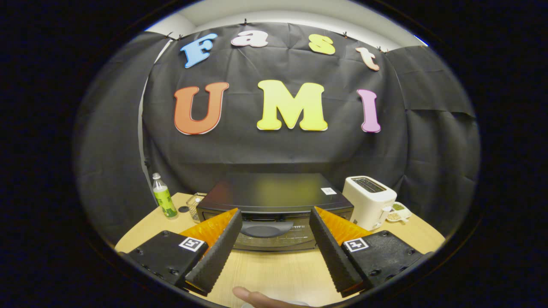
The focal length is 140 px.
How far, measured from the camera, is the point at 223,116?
588mm

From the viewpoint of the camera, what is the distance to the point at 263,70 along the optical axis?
1.985 ft

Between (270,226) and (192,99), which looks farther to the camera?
(192,99)

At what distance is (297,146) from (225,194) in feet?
1.40

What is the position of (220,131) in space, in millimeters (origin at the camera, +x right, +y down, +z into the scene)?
(-258, -147, 590)

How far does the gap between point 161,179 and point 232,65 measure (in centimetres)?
82.6

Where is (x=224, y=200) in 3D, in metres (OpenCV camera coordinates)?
(-0.111, 0.098, 0.270)

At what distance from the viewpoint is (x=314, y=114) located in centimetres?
64.1

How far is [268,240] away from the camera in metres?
0.26

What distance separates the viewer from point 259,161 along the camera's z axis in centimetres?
61.4

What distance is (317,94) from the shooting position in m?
0.64

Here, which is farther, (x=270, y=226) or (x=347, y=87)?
(x=347, y=87)

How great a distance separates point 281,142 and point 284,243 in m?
0.47

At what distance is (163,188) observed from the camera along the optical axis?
350 millimetres

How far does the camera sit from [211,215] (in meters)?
0.24

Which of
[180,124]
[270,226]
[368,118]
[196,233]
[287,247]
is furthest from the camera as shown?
[368,118]

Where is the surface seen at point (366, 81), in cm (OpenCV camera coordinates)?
(58.0, -58.3, 63.7)

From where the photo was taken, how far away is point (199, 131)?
22.60 inches

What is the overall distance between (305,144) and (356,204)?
37.5 centimetres

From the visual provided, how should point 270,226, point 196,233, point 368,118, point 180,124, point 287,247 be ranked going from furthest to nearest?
point 368,118 > point 180,124 > point 287,247 > point 270,226 > point 196,233

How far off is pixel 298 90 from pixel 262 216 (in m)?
0.68

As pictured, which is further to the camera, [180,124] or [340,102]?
[340,102]

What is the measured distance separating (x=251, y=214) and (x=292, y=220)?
0.253 feet
